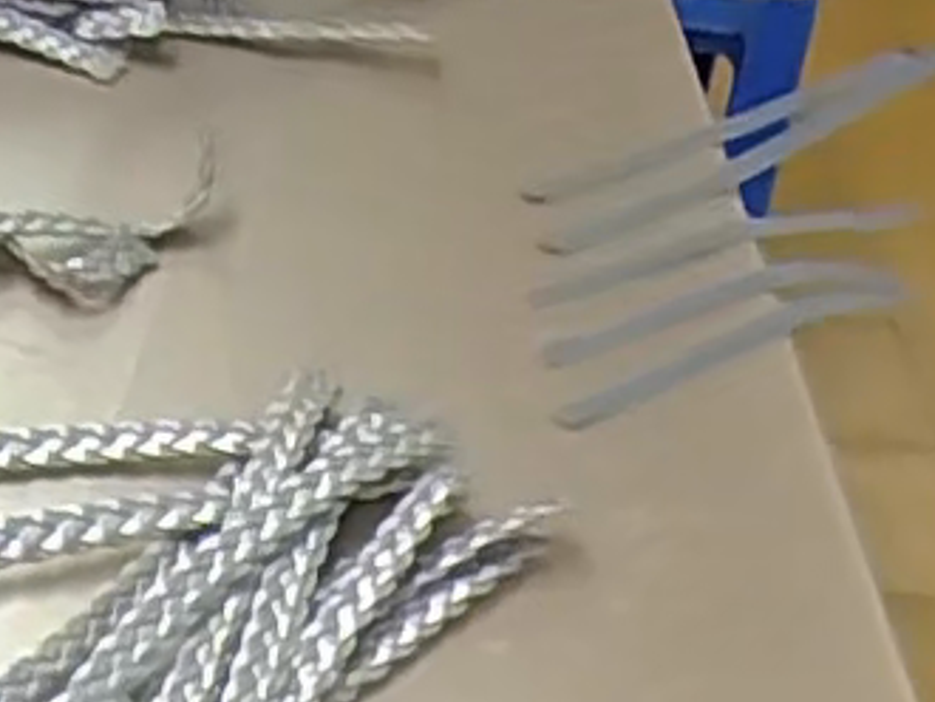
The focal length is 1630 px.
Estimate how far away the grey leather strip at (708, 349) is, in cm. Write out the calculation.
Endpoints: (556, 418), (895, 282)
True size ≈ 10.8 cm
Size in pixels = √((895 − 556)² + (418 − 282)²) = 365 px
Depth = focal length × true size / size in pixels = 1630 × 10.8 / 365 = 48.2 cm
